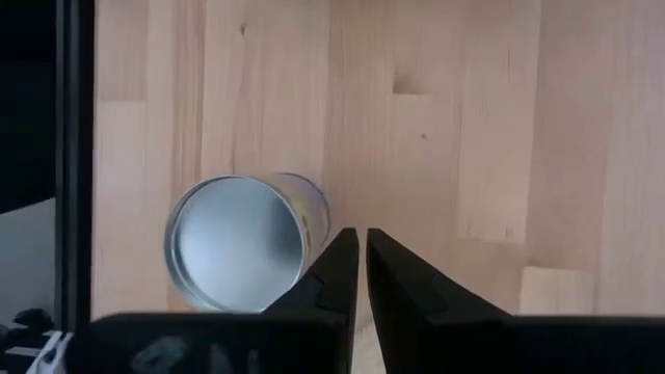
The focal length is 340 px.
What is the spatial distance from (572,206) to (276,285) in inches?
7.91

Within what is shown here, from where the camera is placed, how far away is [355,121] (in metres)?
0.24

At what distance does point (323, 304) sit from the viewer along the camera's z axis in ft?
0.19

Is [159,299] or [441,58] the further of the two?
[159,299]

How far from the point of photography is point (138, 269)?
0.864ft

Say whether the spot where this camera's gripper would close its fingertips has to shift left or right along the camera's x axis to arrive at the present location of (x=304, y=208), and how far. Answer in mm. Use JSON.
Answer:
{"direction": "left", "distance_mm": 24}

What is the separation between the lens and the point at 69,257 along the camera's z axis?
26.6cm

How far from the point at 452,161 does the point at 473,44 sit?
0.08m

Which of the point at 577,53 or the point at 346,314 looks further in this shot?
the point at 577,53

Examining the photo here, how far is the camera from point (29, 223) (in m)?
0.28

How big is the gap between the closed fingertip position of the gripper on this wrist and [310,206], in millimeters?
72

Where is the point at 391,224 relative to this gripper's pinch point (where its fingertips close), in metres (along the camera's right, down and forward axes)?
(0.030, 0.009, 0.128)

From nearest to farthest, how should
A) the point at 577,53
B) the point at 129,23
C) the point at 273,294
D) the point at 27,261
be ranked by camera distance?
the point at 273,294
the point at 577,53
the point at 129,23
the point at 27,261

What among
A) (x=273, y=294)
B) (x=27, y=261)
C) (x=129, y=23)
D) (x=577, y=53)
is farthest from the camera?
(x=27, y=261)

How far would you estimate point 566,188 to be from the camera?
0.22 meters

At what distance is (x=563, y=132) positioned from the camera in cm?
22.1

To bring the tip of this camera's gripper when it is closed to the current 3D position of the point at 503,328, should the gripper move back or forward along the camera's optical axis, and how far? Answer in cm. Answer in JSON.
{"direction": "back", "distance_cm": 7.0}

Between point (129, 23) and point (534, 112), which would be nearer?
point (534, 112)

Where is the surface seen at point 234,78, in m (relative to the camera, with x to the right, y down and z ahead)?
(-0.073, -0.080, 0.248)

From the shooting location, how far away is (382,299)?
8.9cm

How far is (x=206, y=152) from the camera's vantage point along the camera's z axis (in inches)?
9.95

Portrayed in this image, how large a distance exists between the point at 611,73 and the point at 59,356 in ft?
1.47

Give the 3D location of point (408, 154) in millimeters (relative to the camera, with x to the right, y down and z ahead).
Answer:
(53, -22, 234)

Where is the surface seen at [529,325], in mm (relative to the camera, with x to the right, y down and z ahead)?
(21, 15, 35)

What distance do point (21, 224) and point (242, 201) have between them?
0.856 ft

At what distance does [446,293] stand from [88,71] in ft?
1.03

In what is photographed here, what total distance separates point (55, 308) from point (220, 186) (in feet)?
0.76
